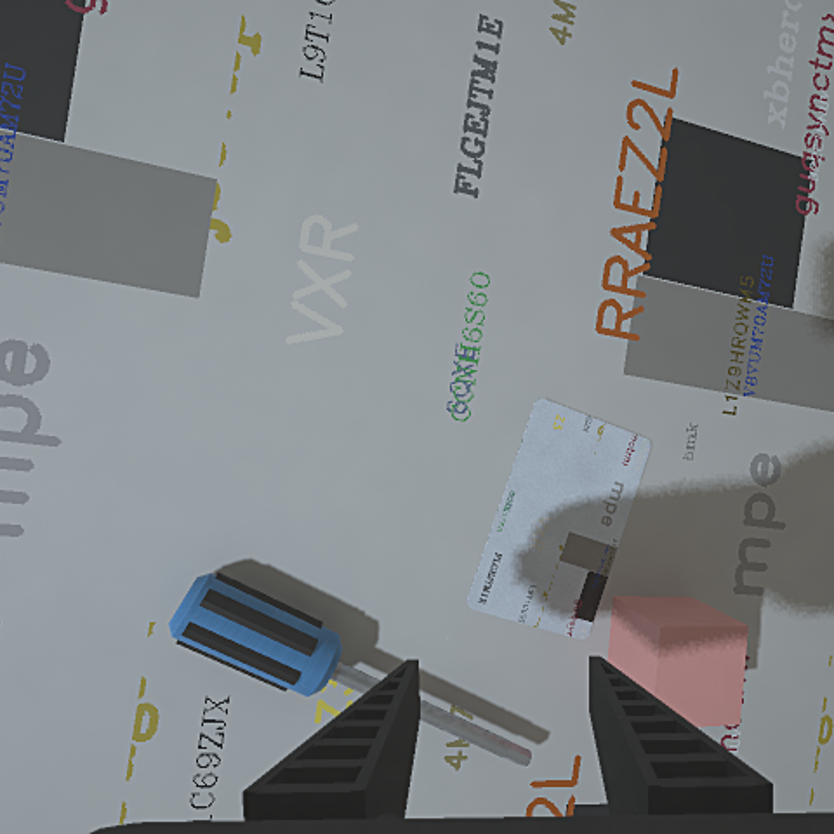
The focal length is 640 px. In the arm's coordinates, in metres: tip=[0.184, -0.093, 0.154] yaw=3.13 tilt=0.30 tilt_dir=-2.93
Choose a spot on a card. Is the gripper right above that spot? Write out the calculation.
Card: pixel (560, 522)
Spot straight below the gripper: (437, 589)
Offset right in the picture ≈ 0.050 m
Offset up in the picture ≈ 0.023 m
Picture right, in the arm's axes = (cos(yaw), sin(yaw)) = (cos(3.13), sin(3.13)) = (-1.000, 0.012)
Picture up, in the arm's axes = (-sin(yaw), cos(yaw)) = (-0.012, -1.000)
Move = offset right × picture right + offset up × picture up = 0.050 × (-1.000, 0.012) + 0.023 × (-0.012, -1.000) = (-0.050, -0.022) m
New position = tip + move = (0.184, -0.093) + (-0.050, -0.022) = (0.134, -0.115) m
Length of the move = √((-0.050)² + (-0.022)²) = 0.055 m
Lined up (within 0.02 m)? 0.055 ≥ 0.02, so no
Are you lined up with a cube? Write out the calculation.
Cube: pixel (681, 655)
Spot straight below the gripper: (437, 589)
Offset right in the picture ≈ 0.081 m
Offset up in the picture ≈ -0.022 m
Picture right, in the arm's axes = (cos(yaw), sin(yaw)) = (cos(3.13), sin(3.13)) = (-1.000, 0.012)
Picture up, in the arm's axes = (-sin(yaw), cos(yaw)) = (-0.012, -1.000)
Move = offset right × picture right + offset up × picture up = 0.081 × (-1.000, 0.012) + (-0.022) × (-0.012, -1.000) = (-0.081, 0.023) m
New position = tip + move = (0.184, -0.093) + (-0.081, 0.023) = (0.103, -0.070) m
Length of the move = √((-0.081)² + 0.023²) = 0.084 m
Lined up (within 0.02 m)? 0.084 ≥ 0.02, so no
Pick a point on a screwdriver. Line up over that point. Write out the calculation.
Screwdriver: pixel (292, 652)
Spot straight below the gripper: (437, 589)
Offset right in the picture ≈ -0.053 m
Offset up in the picture ≈ -0.009 m
Picture right, in the arm's axes = (cos(yaw), sin(yaw)) = (cos(3.13), sin(3.13)) = (-1.000, 0.012)
Picture up, in the arm's axes = (-sin(yaw), cos(yaw)) = (-0.012, -1.000)
Move = offset right × picture right + offset up × picture up = -0.053 × (-1.000, 0.012) + (-0.009) × (-0.012, -1.000) = (0.053, 0.008) m
New position = tip + move = (0.184, -0.093) + (0.053, 0.008) = (0.237, -0.085) m
Length of the move = √(0.053² + 0.008²) = 0.054 m
Lined up already (within 0.02 m)? 0.054 ≥ 0.02, so no
